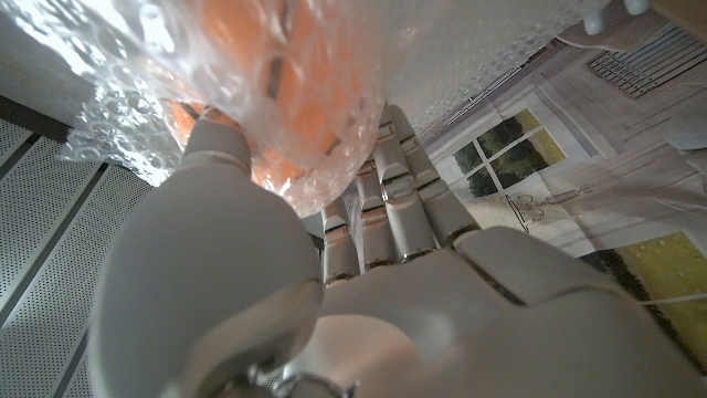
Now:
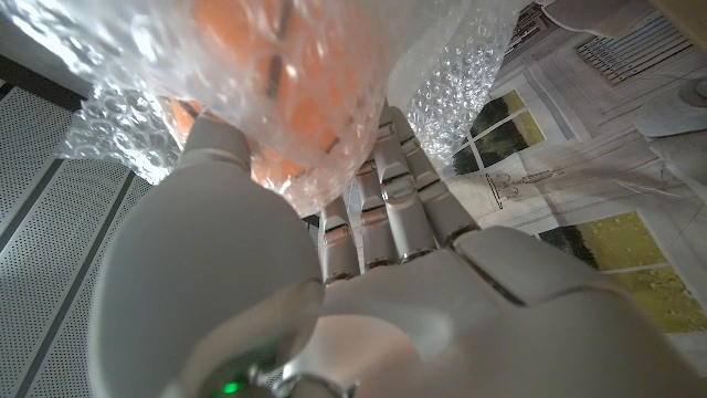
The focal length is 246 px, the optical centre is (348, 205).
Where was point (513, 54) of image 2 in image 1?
[521, 74]
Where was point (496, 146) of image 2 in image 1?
[514, 166]
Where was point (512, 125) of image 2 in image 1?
[528, 144]
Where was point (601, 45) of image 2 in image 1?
[614, 60]
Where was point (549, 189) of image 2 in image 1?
[579, 210]
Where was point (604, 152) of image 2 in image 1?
[635, 167]
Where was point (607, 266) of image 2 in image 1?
[659, 295]
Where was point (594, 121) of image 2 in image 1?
[619, 136]
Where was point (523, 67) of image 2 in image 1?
[533, 86]
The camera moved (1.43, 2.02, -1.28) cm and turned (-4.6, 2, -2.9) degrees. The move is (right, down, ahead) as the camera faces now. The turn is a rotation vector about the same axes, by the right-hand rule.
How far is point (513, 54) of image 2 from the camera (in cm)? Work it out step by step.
Match in image 1: (521, 74)
Lens distortion: small, but non-square pixels can throw off triangulation
Depth by eye ≈ 62.3 cm
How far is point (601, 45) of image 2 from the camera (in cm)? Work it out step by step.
Match in image 1: (614, 60)
Lens distortion: small, but non-square pixels can throw off triangulation
Depth by eye ≈ 50.0 cm
